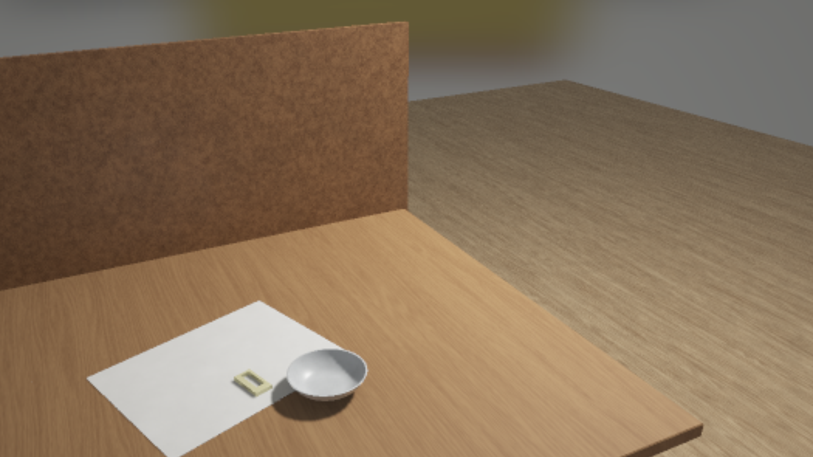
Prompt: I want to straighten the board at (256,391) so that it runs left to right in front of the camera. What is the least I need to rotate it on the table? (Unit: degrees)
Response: 43

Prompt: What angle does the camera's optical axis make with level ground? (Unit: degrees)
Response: 24

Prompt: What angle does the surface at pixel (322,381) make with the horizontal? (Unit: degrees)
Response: 1

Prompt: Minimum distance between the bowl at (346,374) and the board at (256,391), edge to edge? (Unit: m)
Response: 0.037

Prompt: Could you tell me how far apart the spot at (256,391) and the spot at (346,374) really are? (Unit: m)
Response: 0.159

